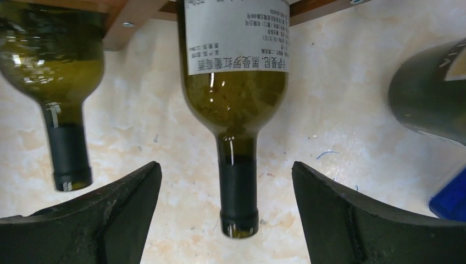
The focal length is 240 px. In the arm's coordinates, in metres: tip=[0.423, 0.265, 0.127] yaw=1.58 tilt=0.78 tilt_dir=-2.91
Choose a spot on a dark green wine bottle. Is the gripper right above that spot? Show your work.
Dark green wine bottle: at (427, 85)
Going straight down, the gripper lands at: (232, 160)
Offset right in the image ≈ 0.125 m
Offset up in the image ≈ 0.053 m
Image right, in the arm's axes = (cos(yaw), sin(yaw)) = (cos(1.58), sin(1.58)) = (-0.009, 1.000)
Image up, in the arm's axes = (-sin(yaw), cos(yaw)) = (-1.000, -0.009)
Move = offset right × image right + offset up × image up = 0.125 × (-0.009, 1.000) + 0.053 × (-1.000, -0.009) = (-0.054, 0.125) m
Goal = tip + move = (0.423, 0.265) + (-0.054, 0.125) = (0.369, 0.390) m
Distance to move = √((-0.054)² + 0.125²) = 0.136 m
Lined up (within 0.02 m)? 0.136 ≥ 0.02, so no
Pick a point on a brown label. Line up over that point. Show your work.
Brown label: at (450, 71)
Going straight down, the gripper lands at: (232, 160)
Offset right in the image ≈ 0.127 m
Offset up in the image ≈ 0.059 m
Image right, in the arm's axes = (cos(yaw), sin(yaw)) = (cos(1.58), sin(1.58)) = (-0.009, 1.000)
Image up, in the arm's axes = (-sin(yaw), cos(yaw)) = (-1.000, -0.009)
Move = offset right × image right + offset up × image up = 0.127 × (-0.009, 1.000) + 0.059 × (-1.000, -0.009) = (-0.060, 0.126) m
Goal = tip + move = (0.423, 0.265) + (-0.060, 0.126) = (0.363, 0.391) m
Distance to move = √((-0.060)² + 0.126²) = 0.140 m
Already lined up (within 0.02 m)? 0.140 ≥ 0.02, so no
